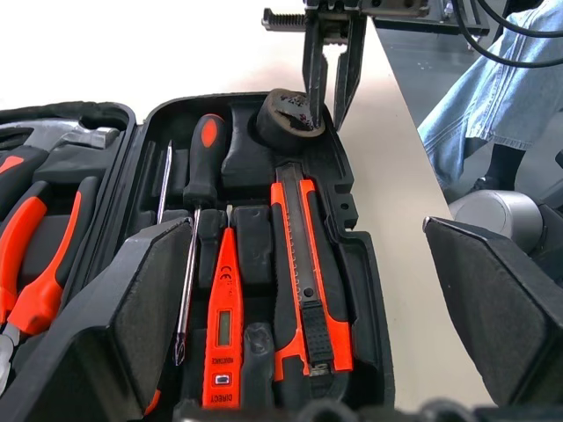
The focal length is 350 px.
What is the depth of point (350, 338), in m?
0.16
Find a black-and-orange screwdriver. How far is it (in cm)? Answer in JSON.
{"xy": [208, 149], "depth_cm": 24.1}
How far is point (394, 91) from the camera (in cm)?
33.0
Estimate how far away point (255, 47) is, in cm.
37.6
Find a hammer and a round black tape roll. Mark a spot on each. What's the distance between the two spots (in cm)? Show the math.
Hammer: at (51, 132), depth ~ 26.4 cm
Round black tape roll: at (286, 129), depth ~ 24.2 cm
Difference across the image ~ 18.0 cm
Depth difference = 26.4 - 24.2 = 2.2 cm
Straight-line distance = sqrt(difference across the image**2 + depth difference**2) = sqrt(18.0**2 + 2.2**2) = 18.1 cm
